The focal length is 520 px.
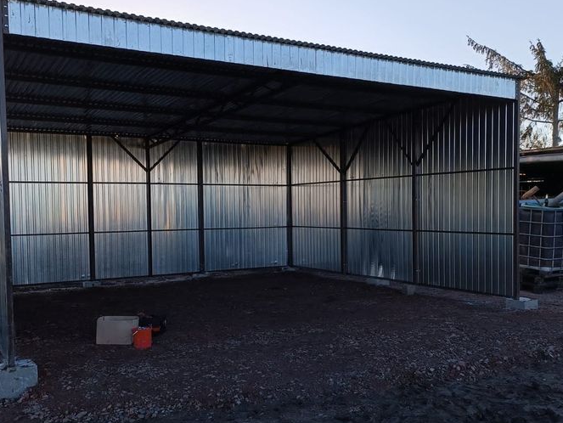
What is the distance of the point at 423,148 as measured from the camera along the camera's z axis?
13428mm

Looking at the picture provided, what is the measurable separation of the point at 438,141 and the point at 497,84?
84.7 inches

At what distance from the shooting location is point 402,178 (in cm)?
1401

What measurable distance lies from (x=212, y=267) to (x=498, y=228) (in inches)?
349

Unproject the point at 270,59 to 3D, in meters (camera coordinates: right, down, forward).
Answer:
(-0.19, -2.43, 8.46)

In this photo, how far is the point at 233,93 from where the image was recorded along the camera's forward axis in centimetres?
1125

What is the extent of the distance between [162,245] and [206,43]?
30.4ft

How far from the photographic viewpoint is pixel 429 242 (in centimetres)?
1321

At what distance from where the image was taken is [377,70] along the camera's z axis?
9.67m

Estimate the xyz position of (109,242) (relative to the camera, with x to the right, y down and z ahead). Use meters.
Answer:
(-5.10, 0.91, 14.94)

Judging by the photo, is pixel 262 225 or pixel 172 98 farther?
pixel 262 225

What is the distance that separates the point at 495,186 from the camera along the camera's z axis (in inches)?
458

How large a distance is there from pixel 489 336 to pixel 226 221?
10.1 meters

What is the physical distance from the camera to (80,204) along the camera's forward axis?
1452 centimetres

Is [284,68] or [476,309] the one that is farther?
[476,309]

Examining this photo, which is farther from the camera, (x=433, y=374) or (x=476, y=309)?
(x=476, y=309)

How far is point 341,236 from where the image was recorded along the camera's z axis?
16.0 m

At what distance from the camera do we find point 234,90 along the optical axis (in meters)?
11.1

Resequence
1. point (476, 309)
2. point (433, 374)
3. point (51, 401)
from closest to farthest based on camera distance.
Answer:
1. point (51, 401)
2. point (433, 374)
3. point (476, 309)

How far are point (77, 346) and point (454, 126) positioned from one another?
9.56 m

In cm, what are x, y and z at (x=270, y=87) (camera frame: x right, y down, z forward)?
(-24, -252, 1074)

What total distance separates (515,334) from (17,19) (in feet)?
28.8

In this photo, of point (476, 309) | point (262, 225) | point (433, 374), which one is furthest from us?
point (262, 225)
